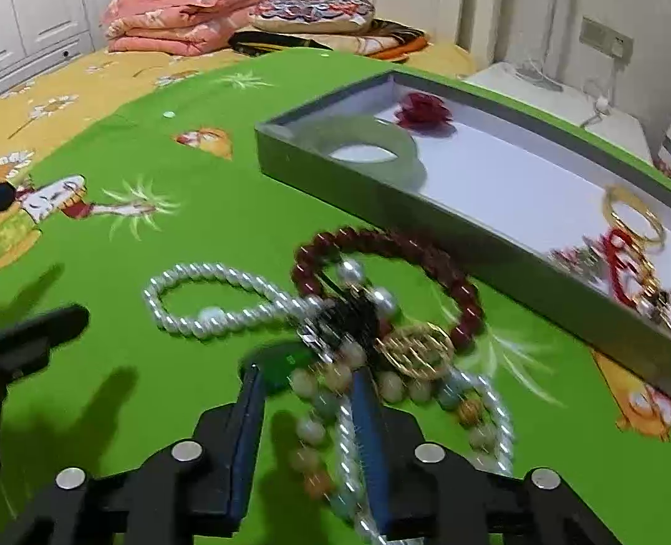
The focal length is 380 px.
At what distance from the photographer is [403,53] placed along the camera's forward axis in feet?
3.15

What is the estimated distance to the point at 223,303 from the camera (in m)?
0.17

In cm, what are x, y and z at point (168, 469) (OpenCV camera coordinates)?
(-3.2, 3.9, 6.3)

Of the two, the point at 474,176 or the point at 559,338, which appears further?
the point at 474,176

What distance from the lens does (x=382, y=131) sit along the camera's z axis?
25.3cm

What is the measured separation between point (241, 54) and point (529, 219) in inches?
43.53

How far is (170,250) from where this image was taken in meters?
0.19

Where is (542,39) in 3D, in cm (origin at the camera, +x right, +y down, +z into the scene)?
(64.7, -71.3, 89.6)

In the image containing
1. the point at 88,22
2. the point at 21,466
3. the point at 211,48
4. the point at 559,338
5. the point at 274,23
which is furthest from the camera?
the point at 88,22

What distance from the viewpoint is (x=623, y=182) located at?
0.757ft

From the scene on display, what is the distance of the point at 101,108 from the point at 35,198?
74.1cm

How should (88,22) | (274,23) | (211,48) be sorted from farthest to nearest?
(88,22)
(211,48)
(274,23)

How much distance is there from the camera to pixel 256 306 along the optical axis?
161 mm

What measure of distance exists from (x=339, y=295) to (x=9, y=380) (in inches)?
5.33

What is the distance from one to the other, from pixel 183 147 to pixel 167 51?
1179 mm

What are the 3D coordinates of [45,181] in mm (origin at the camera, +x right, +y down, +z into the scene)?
(-244, -80, 252)

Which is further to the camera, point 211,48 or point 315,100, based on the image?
point 211,48

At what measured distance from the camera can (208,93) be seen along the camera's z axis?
345mm

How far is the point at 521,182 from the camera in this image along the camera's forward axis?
0.793 feet

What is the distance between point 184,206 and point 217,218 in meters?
0.03

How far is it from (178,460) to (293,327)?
0.317 feet

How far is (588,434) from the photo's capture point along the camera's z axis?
4.93 inches

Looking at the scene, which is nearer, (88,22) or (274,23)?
(274,23)
